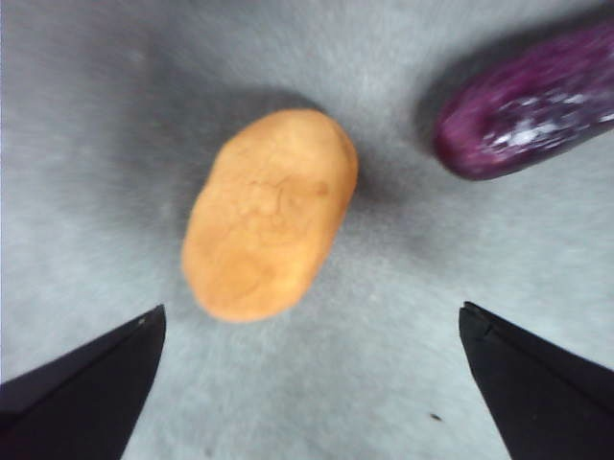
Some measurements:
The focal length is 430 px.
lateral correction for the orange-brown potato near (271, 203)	Left by 0.015 metres.
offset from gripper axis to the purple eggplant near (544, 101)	Right by 0.077 metres, up by 0.061 metres.
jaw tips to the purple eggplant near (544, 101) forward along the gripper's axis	0.038 metres.
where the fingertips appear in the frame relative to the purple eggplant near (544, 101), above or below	Below.
